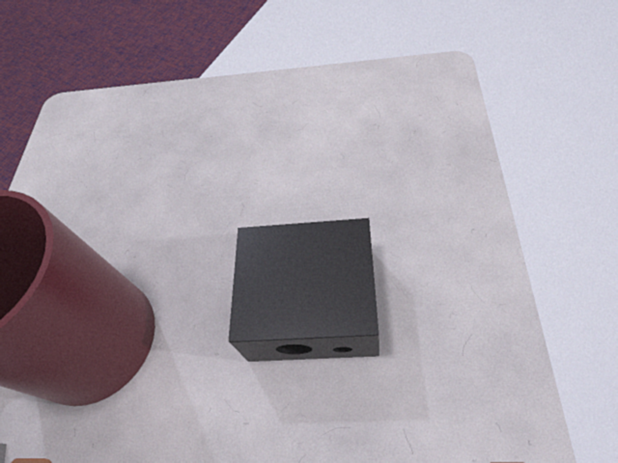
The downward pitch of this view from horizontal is 59 degrees.
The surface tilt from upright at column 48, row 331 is 0 degrees.
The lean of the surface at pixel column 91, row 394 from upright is 0 degrees.
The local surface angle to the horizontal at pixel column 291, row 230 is 0 degrees.
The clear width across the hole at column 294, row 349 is 2 cm.
